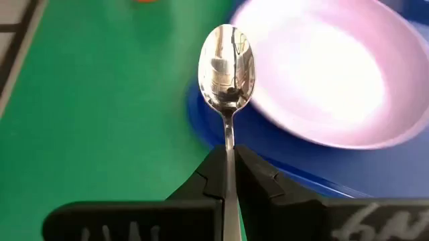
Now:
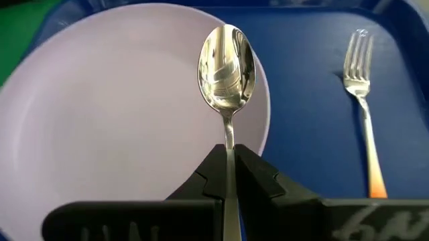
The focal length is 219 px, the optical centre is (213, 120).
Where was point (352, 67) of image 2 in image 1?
out of view
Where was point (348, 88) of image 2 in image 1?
out of view
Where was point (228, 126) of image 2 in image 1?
moved
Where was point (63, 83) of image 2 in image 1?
[267, 22]
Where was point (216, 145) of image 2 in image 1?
on the gripper
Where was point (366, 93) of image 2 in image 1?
out of view
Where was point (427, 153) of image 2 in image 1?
out of view
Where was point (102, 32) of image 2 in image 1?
out of view
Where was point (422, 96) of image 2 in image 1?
out of view
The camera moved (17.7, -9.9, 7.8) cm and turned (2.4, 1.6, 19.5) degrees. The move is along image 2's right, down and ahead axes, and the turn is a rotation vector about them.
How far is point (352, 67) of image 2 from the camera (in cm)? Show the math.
Same point in image 1: out of view, so can't triangulate
Depth ≈ 23.1 cm
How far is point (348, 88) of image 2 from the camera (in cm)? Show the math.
Same point in image 1: out of view, so can't triangulate
Depth ≈ 22.1 cm
